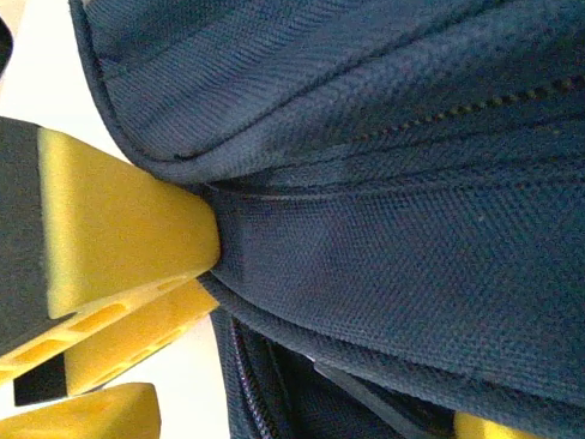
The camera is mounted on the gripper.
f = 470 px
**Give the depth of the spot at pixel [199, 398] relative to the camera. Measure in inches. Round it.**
Roughly 8 in.

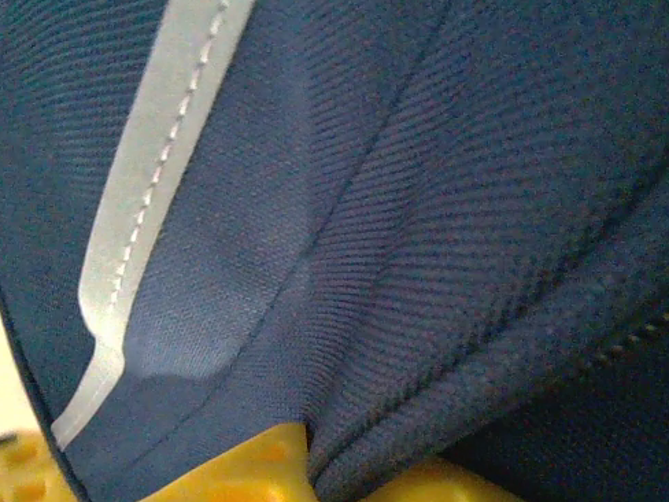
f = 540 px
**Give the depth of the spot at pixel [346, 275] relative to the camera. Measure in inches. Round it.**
Roughly 3 in.

